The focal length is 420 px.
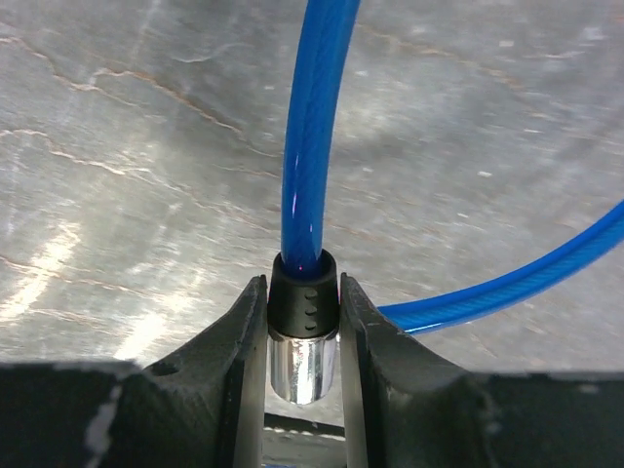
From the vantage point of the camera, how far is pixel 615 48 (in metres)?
0.175

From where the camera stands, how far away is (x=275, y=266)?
124mm

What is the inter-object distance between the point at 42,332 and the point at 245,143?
0.130m

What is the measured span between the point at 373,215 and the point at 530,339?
0.247 m

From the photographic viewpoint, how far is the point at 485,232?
23.6cm

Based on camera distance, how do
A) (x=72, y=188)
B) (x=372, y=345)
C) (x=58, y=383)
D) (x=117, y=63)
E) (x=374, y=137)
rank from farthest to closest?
(x=374, y=137) > (x=72, y=188) > (x=117, y=63) > (x=372, y=345) > (x=58, y=383)

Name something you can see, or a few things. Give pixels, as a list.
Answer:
- blue cable [308, 127]

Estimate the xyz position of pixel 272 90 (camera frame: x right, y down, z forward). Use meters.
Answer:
(-0.014, -0.049, 0.145)

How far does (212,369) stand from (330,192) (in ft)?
0.394

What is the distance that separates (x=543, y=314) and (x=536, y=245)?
0.102 meters

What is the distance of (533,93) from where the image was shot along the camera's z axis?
179mm

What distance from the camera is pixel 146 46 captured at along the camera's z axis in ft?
0.408

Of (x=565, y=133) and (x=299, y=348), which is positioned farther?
(x=565, y=133)

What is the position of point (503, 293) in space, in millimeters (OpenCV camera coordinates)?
(76, 24, 167)

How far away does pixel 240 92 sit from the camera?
142 millimetres

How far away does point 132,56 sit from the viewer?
0.125 metres

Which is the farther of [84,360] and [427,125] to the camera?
[84,360]

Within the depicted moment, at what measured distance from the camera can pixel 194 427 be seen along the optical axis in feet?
0.160
